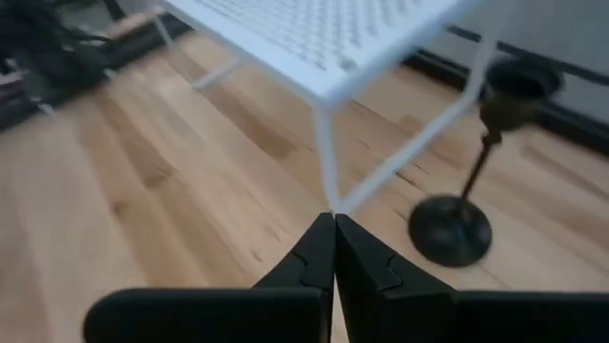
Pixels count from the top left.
**Question:** depth from camera for the surface at column 277, row 141
Reply in plain English.
**Answer:** The distance between the camera and the surface at column 277, row 141 comes out to 14.5 inches.

**Question:** Given the surface at column 575, row 90 and the surface at column 121, row 115, return the one closer to the camera. Reply in plain English.
**Answer:** Looking at the surface at column 575, row 90 and the surface at column 121, row 115, what sits nearer the lens is the surface at column 121, row 115.

**Question:** The surface at column 380, row 171 or the surface at column 49, row 145: which one is farther away from the camera? Reply in plain English.
**Answer:** In terms of distance to the camera, between the surface at column 380, row 171 and the surface at column 49, row 145 the larger belongs to the surface at column 49, row 145.

